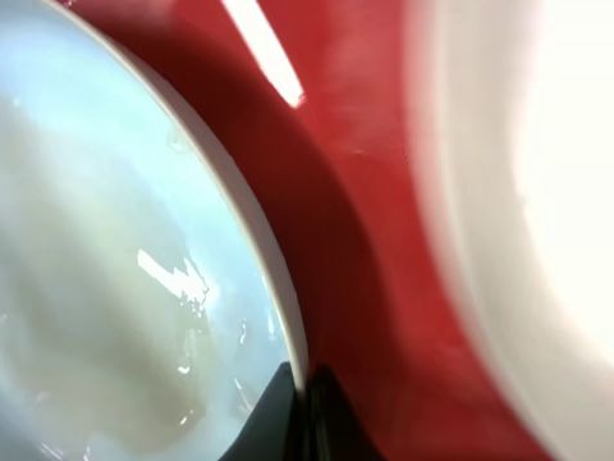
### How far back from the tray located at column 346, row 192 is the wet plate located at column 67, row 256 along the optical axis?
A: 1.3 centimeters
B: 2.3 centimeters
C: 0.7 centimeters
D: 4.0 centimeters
D

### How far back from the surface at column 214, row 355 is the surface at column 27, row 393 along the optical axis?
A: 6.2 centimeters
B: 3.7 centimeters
B

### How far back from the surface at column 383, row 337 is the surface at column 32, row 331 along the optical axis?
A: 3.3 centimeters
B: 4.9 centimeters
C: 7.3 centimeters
B

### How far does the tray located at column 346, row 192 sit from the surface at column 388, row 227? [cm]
1.1 centimeters

